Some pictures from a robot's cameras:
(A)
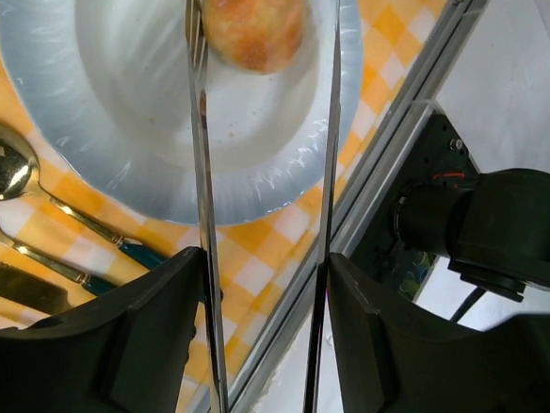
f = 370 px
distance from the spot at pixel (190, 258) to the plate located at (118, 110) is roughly 0.110 metres
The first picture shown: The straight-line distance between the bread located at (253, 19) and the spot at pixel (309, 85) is 0.062 metres.
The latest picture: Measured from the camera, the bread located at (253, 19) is 0.208 metres away.
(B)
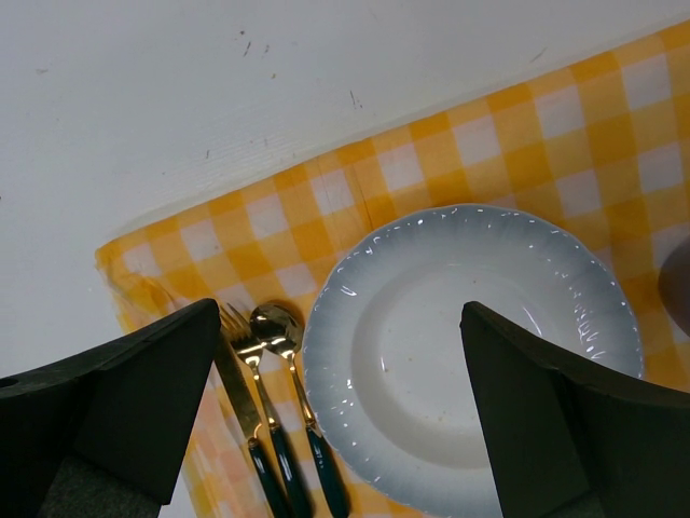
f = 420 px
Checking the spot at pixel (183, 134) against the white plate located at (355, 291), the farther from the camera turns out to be the spot at pixel (183, 134).
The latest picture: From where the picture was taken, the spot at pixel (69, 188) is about 0.337 metres away.
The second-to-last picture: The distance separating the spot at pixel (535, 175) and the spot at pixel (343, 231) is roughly 0.147 metres.
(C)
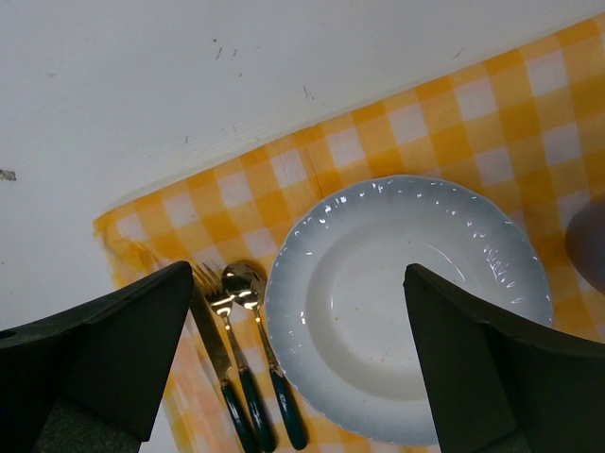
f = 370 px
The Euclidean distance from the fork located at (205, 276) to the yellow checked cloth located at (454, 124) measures 0.240 metres.
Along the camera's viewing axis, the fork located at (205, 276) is 0.329 metres out.
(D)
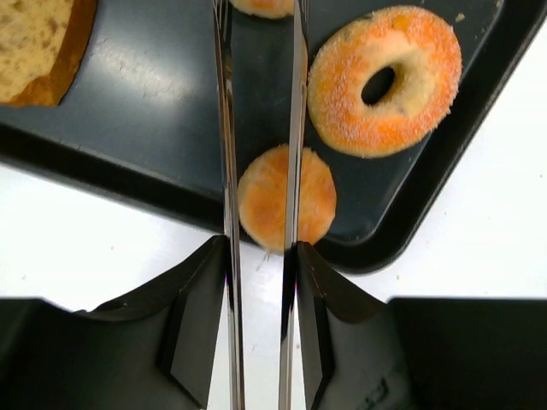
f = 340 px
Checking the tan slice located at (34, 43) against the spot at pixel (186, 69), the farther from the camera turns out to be the spot at pixel (186, 69).
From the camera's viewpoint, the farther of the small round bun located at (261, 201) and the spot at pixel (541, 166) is the spot at pixel (541, 166).
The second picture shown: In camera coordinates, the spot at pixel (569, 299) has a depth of 0.258 metres.
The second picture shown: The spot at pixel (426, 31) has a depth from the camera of 0.277 metres.
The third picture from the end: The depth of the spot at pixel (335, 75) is 0.291 metres.
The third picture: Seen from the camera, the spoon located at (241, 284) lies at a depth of 0.312 metres.
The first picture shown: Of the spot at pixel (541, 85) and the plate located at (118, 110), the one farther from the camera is the spot at pixel (541, 85).
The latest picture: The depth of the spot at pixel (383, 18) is 0.184 metres.
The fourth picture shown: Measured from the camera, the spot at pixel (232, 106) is 0.215 metres away.
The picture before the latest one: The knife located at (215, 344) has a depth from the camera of 0.344 metres.
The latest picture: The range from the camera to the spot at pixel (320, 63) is 0.193 metres.
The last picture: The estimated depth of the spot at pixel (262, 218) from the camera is 0.203 metres.
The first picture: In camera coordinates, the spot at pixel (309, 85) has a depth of 0.254 metres.
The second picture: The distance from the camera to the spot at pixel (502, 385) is 0.106 metres.
